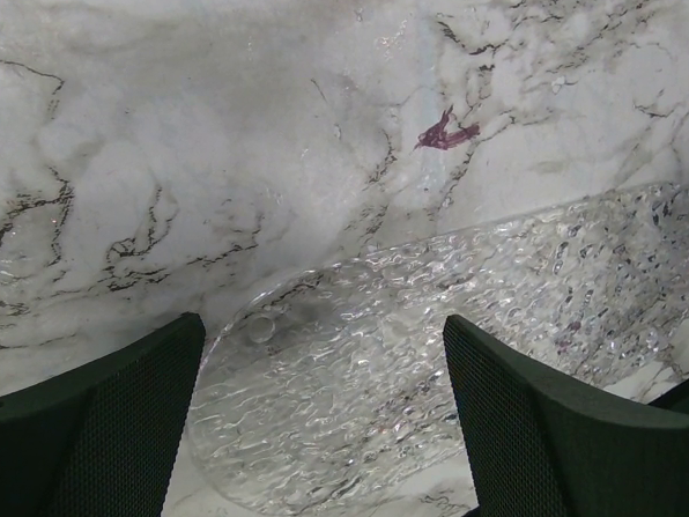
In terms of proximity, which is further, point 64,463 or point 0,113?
point 0,113

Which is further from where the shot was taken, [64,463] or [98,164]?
[98,164]

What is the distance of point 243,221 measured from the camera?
148 mm

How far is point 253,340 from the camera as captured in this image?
0.533ft

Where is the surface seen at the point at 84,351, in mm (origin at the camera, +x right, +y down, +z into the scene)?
(-81, 29, 140)

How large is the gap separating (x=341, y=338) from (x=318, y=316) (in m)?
0.01

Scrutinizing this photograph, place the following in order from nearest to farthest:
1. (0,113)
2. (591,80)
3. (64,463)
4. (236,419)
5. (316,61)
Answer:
1. (64,463)
2. (0,113)
3. (316,61)
4. (236,419)
5. (591,80)

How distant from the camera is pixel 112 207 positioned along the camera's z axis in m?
0.13

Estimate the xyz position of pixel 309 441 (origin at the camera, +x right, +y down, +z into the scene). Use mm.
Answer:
(-15, 76, 187)

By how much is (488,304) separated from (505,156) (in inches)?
2.59

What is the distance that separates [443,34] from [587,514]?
0.483 ft

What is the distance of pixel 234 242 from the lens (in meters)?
0.15

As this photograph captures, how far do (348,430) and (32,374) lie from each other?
0.393 feet

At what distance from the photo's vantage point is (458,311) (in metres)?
0.20

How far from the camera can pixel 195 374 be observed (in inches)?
5.69

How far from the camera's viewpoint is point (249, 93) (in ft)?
0.45

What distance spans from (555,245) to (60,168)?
0.20m

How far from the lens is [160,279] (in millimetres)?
143

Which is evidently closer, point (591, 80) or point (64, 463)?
point (64, 463)

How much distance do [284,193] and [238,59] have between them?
0.139ft

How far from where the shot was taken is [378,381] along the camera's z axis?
19.2cm

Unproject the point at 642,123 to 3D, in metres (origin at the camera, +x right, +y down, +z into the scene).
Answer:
(0.139, -0.063, 0.212)

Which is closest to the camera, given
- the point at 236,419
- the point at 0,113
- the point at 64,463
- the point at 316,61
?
the point at 64,463
